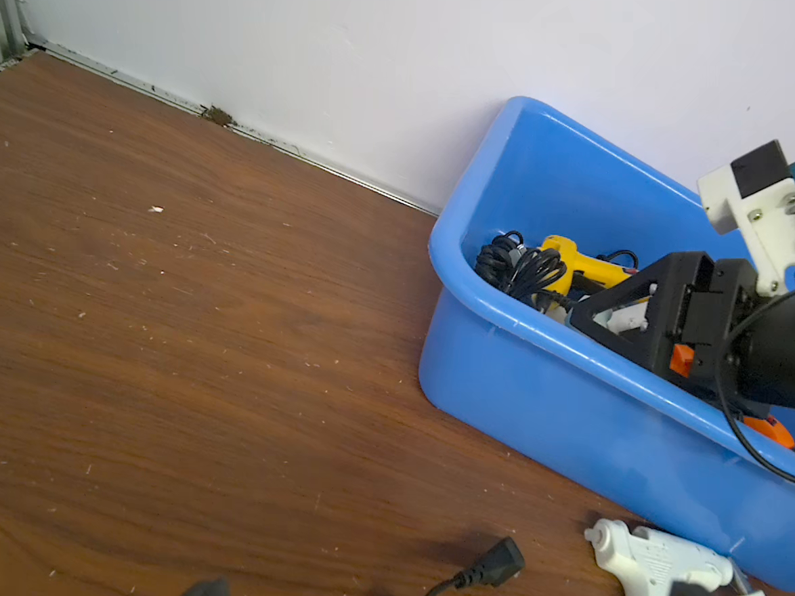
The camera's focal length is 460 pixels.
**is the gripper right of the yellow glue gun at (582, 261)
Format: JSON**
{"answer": false}

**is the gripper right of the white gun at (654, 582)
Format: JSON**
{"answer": false}

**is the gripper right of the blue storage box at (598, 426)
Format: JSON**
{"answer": false}

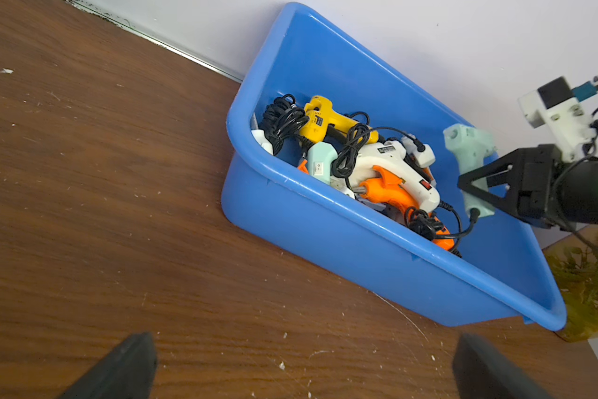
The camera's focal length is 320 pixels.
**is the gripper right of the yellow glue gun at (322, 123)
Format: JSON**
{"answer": false}

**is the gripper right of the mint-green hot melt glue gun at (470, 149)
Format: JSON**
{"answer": false}

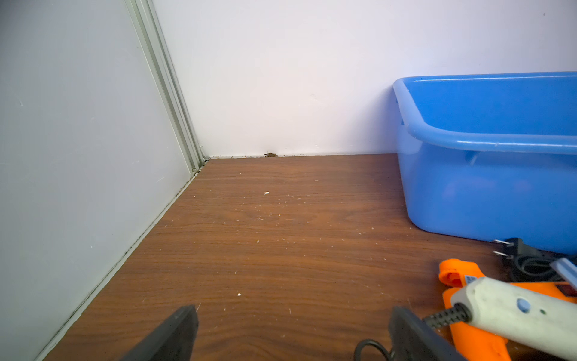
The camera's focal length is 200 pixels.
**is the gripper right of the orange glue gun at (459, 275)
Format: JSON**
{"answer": false}

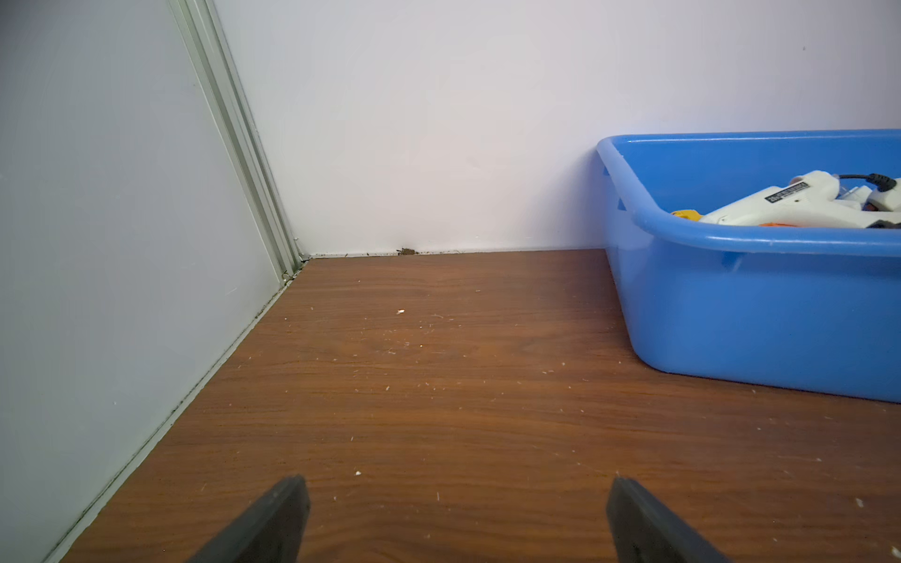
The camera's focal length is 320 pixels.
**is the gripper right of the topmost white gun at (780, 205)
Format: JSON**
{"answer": false}

